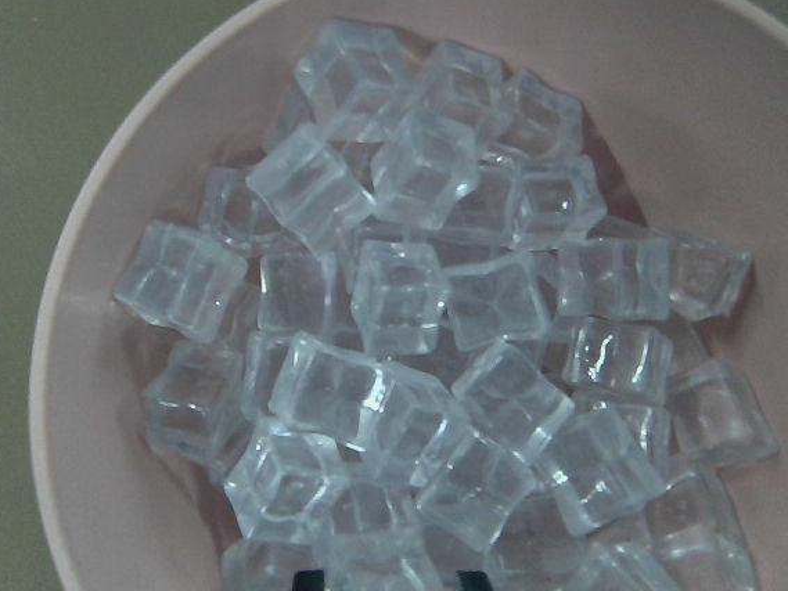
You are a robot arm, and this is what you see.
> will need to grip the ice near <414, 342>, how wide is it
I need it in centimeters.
Approximately 2.4cm
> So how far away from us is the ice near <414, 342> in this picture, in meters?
Approximately 0.167m
